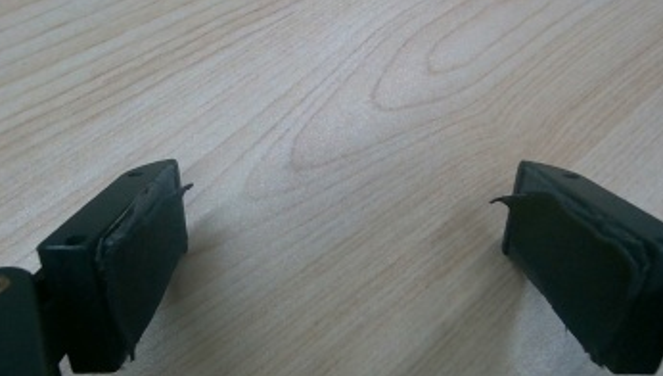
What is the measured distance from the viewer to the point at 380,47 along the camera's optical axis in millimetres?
149

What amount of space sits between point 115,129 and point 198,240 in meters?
0.05

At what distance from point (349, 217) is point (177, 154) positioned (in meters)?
0.06

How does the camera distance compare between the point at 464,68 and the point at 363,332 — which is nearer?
the point at 363,332

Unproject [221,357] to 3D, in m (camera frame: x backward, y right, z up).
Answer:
(-0.106, -0.029, -0.044)

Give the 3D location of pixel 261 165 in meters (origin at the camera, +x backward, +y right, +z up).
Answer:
(-0.128, -0.022, 0.007)

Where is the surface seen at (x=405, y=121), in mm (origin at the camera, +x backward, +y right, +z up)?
(-137, 24, 22)

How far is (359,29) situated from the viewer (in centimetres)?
15.1

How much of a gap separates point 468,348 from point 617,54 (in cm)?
12.0

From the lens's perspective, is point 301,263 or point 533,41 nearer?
point 301,263

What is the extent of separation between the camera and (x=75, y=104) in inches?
5.21

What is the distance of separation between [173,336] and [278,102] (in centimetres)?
7.8

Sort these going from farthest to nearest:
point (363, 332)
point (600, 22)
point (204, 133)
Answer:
point (600, 22) → point (204, 133) → point (363, 332)

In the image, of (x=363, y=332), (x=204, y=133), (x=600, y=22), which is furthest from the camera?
(x=600, y=22)

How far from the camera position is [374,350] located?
0.11 meters

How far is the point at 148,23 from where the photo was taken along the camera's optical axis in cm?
14.8

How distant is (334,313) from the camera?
0.11m

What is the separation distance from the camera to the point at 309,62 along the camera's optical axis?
0.14 meters

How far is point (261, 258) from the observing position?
0.12 meters

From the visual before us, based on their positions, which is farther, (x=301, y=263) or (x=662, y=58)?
(x=662, y=58)

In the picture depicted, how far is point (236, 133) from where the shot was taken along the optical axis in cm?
13.2

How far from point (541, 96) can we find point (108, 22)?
155 millimetres

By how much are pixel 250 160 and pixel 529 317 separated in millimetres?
92
